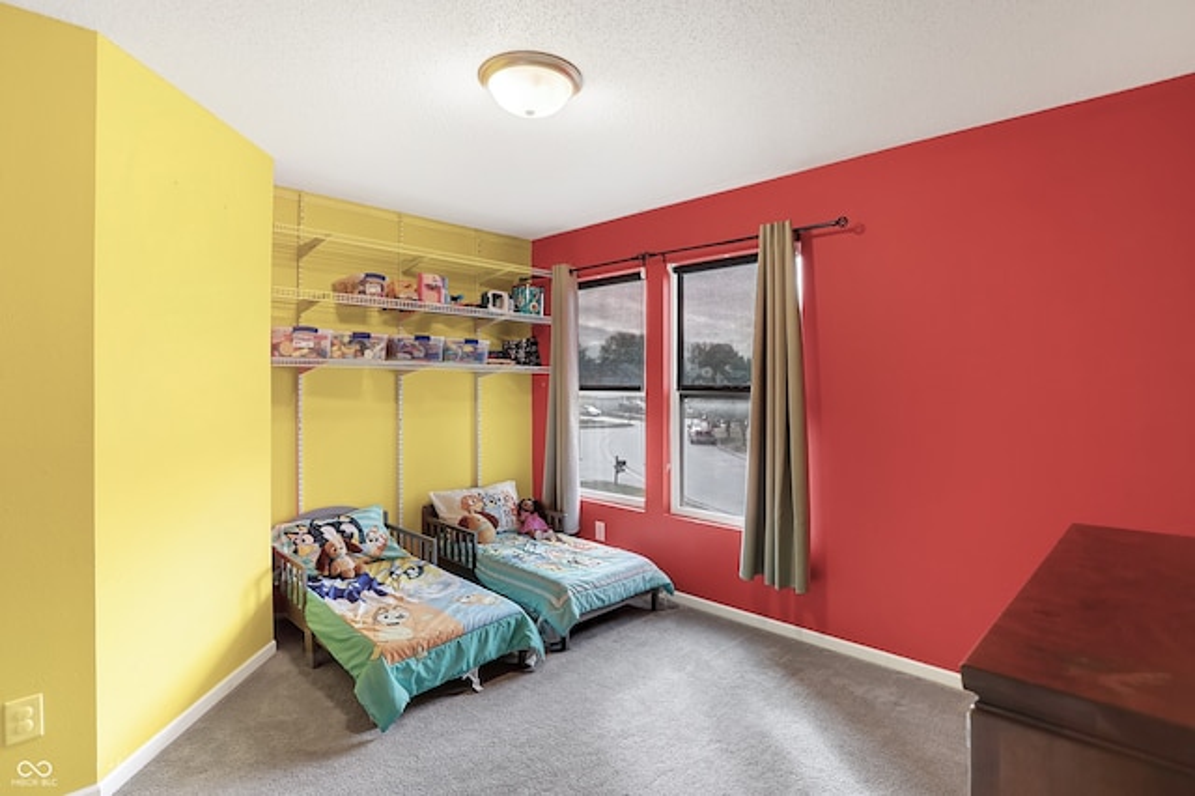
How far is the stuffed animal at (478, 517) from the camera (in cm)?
405.9
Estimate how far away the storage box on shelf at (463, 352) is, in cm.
407.4
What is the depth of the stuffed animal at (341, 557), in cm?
327.7
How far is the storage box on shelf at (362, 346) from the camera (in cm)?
355.9
